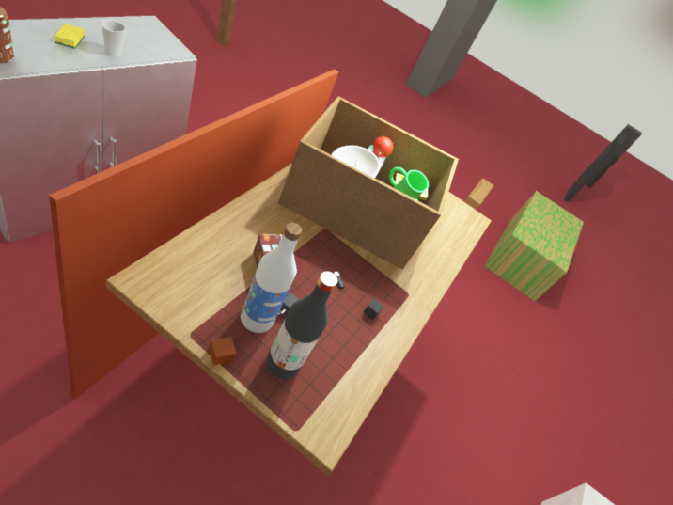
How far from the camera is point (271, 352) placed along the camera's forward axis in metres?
0.986

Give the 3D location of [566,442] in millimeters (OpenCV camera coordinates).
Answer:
(1020, 843, 2138)

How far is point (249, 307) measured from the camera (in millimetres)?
1009

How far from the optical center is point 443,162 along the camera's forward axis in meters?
1.428

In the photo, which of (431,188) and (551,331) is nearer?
(431,188)

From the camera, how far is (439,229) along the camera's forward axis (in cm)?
153.3

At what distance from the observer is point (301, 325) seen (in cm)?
87.1

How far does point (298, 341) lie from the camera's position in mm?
900

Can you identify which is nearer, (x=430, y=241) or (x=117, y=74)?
(x=430, y=241)

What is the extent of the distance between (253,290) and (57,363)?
1.045 m

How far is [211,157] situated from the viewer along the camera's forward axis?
4.351 ft

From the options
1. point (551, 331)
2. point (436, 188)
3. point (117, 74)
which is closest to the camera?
point (436, 188)

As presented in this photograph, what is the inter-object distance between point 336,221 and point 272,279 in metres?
0.441

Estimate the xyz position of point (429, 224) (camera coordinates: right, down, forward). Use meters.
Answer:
(0.237, -0.072, 1.228)

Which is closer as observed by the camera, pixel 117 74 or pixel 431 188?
pixel 431 188

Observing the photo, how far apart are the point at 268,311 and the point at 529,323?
1979mm

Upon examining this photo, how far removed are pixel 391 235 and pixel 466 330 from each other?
127.0cm

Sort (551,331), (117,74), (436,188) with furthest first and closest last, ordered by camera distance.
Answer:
(551,331)
(117,74)
(436,188)

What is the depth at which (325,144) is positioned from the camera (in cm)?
152.3

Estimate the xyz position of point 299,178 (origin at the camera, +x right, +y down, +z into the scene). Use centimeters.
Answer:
(-9.9, -19.8, 127.3)

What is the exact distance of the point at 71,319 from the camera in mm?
1239

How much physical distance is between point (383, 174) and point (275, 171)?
45.9 cm

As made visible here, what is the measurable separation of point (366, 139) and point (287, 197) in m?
0.328
